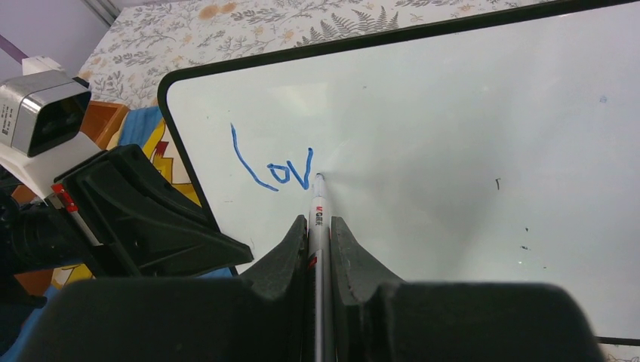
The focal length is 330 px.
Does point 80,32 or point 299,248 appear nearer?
point 299,248

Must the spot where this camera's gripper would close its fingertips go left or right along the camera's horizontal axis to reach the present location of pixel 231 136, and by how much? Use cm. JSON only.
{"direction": "left", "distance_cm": 5.6}

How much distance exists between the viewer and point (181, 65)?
1.712ft

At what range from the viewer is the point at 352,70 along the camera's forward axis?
6.45 inches

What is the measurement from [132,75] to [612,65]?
2.033 feet

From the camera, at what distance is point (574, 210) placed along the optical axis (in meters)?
0.17

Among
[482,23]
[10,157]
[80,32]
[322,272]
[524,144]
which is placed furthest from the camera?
[80,32]

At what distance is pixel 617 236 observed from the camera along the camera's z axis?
17.2 cm

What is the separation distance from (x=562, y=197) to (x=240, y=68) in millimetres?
185

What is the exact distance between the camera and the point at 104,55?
1.977 feet

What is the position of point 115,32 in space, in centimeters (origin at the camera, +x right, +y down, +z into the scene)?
(-40.5, -29.7, 63.0)

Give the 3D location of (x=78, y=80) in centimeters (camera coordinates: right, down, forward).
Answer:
(-16.6, -7.1, 21.9)

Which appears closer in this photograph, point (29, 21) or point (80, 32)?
point (29, 21)

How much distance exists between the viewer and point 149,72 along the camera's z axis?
0.54 metres

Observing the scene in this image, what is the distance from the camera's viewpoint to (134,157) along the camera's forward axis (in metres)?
0.24

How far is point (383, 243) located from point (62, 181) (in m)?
0.20

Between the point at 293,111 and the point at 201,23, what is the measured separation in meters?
0.49

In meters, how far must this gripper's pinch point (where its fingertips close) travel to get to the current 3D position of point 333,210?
0.06

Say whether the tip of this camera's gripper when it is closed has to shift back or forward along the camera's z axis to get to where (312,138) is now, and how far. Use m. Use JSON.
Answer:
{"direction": "forward", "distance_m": 0.038}

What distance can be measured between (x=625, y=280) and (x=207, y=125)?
0.851 feet

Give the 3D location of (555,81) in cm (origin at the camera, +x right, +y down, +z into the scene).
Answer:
(10.4, -4.6, 14.5)

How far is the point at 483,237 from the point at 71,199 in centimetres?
25.6

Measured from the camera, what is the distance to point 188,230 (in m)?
0.23

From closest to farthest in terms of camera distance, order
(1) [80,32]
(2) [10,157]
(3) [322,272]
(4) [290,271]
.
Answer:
(4) [290,271]
(3) [322,272]
(2) [10,157]
(1) [80,32]

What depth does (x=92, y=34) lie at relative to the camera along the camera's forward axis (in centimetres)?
66.5

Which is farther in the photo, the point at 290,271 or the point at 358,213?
the point at 358,213

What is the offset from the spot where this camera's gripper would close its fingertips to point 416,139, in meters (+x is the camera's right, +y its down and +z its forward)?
(0.051, -0.042, 0.024)
